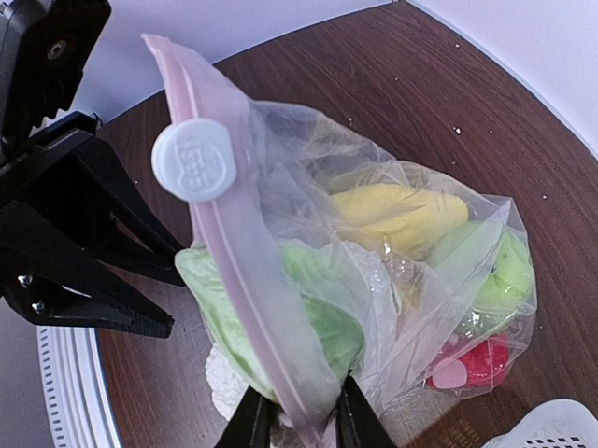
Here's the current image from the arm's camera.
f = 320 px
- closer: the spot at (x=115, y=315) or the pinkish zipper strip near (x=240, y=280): the pinkish zipper strip near (x=240, y=280)
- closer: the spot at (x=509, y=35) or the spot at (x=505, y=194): the spot at (x=505, y=194)
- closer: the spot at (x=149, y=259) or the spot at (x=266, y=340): the spot at (x=266, y=340)
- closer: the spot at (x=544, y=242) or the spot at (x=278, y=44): the spot at (x=544, y=242)
